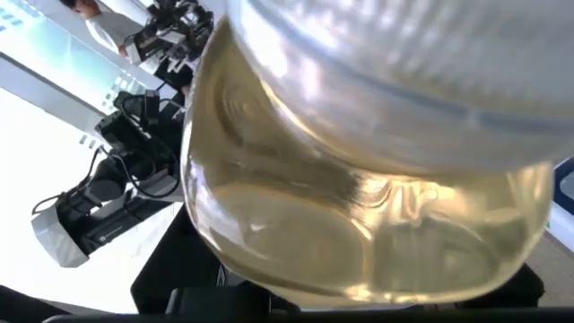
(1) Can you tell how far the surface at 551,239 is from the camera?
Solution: It's about 32.0 cm away.
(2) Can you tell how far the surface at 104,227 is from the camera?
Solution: It's about 72.0 cm away.
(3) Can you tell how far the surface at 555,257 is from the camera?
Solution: It's about 31.2 cm away.
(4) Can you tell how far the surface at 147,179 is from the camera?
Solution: It's about 65.8 cm away.
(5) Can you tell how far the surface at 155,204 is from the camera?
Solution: It's about 68.5 cm away.
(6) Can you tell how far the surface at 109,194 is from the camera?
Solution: It's about 67.4 cm away.
